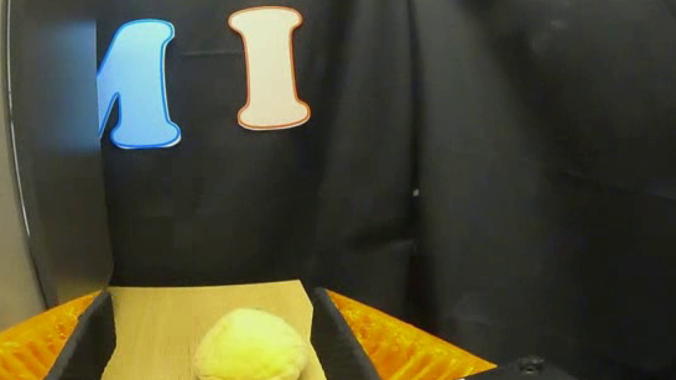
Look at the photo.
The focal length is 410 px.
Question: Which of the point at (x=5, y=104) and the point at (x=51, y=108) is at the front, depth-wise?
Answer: the point at (x=5, y=104)

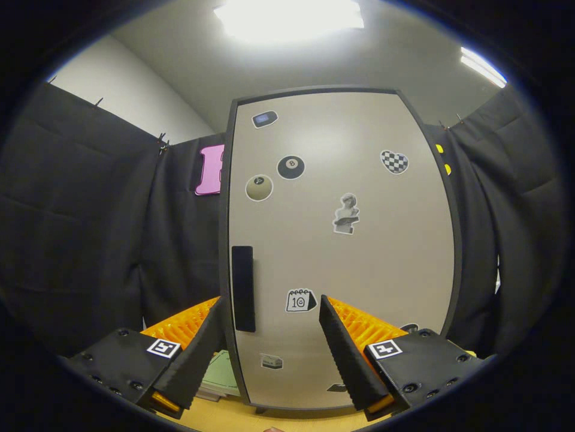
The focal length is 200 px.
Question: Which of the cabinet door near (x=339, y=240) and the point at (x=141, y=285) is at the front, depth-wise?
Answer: the cabinet door near (x=339, y=240)

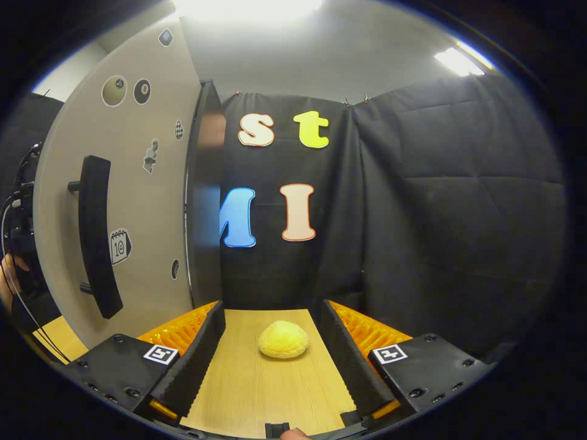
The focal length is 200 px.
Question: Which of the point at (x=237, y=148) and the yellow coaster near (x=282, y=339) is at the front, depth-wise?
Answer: the yellow coaster near (x=282, y=339)

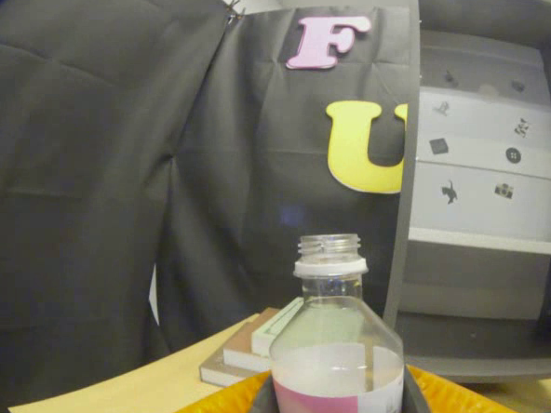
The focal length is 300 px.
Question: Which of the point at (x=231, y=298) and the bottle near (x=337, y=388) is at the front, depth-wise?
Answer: the bottle near (x=337, y=388)

